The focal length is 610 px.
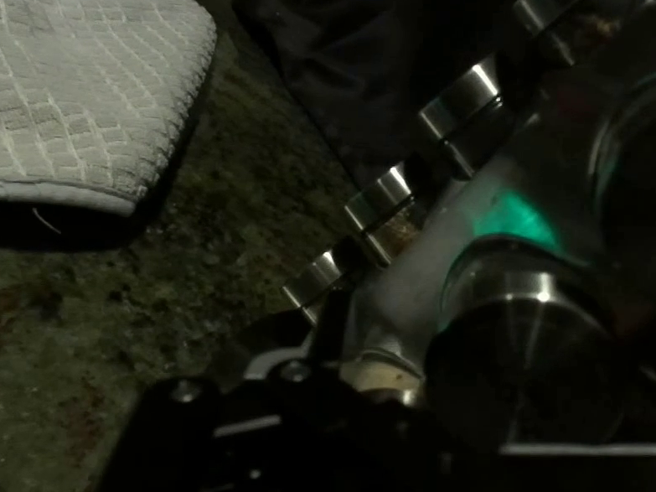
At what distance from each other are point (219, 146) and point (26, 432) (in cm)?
24.0

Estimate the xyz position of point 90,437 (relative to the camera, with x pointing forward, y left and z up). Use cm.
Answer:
(26.8, 9.7, -7.9)

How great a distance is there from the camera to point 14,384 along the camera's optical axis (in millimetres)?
268

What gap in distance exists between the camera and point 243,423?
0.370 ft

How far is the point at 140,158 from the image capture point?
1.123ft

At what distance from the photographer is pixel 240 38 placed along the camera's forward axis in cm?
56.4

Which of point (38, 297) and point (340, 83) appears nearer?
point (38, 297)

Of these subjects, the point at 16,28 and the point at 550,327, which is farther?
the point at 16,28

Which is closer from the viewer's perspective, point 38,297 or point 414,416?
point 414,416

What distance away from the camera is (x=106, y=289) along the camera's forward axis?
0.320 meters

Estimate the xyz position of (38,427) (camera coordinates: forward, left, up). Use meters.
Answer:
(0.260, 0.114, -0.073)

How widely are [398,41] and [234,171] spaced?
30.1cm

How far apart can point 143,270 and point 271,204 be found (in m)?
0.118

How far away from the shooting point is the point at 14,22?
0.404m

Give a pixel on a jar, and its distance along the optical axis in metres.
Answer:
(530,322), 0.135 metres

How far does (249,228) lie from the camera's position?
1.328 feet

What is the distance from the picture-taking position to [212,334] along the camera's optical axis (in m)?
0.334

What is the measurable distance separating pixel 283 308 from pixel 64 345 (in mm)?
123
